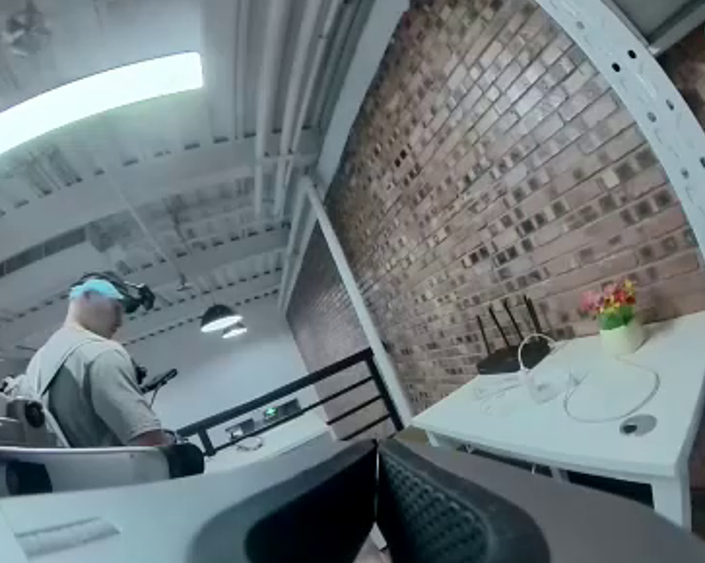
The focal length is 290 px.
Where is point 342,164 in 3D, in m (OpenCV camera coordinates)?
(-0.079, -0.848, 2.047)

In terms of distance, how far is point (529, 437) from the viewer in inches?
18.85

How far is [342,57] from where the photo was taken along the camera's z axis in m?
1.754

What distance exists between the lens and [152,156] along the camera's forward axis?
1979 millimetres

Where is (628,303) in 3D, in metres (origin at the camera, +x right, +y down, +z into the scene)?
(0.667, 0.046, 0.532)

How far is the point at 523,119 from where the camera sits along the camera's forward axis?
811mm

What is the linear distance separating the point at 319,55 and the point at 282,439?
200.8 centimetres

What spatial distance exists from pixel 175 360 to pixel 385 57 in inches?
197.27

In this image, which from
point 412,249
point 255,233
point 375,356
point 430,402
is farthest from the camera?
point 255,233

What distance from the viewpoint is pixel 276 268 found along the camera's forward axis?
4.945 m

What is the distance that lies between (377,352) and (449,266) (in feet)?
3.251

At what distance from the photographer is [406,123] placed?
1330mm

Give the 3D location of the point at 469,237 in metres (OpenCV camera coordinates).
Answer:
(0.508, -0.197, 1.213)

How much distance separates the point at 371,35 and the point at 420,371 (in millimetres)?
2077

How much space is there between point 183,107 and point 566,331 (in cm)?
252.8

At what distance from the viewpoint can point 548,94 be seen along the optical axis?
0.700 m

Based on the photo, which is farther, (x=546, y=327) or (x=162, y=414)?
(x=162, y=414)

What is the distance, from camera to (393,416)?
2.150 m

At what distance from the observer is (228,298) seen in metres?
4.757

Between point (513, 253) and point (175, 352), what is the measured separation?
200.65 inches

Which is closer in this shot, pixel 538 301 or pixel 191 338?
pixel 538 301

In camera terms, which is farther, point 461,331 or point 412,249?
point 412,249

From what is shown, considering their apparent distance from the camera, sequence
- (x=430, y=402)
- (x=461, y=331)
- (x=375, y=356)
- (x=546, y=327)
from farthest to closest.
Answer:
(x=375, y=356) → (x=430, y=402) → (x=461, y=331) → (x=546, y=327)
